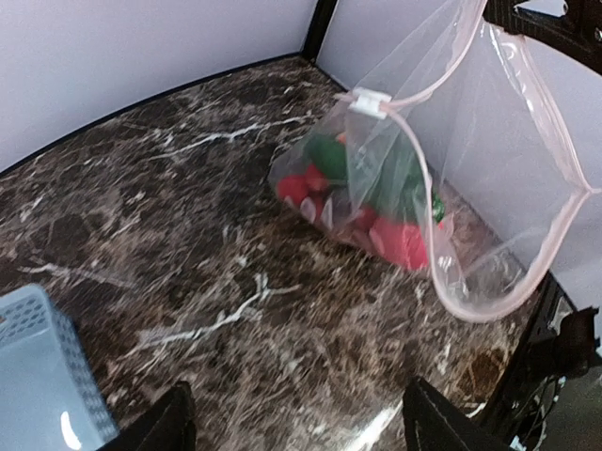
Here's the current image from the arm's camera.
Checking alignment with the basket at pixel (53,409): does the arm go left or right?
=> left
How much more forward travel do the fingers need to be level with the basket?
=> ~0.076 meters
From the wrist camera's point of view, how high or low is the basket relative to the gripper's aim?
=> 0.190 meters down
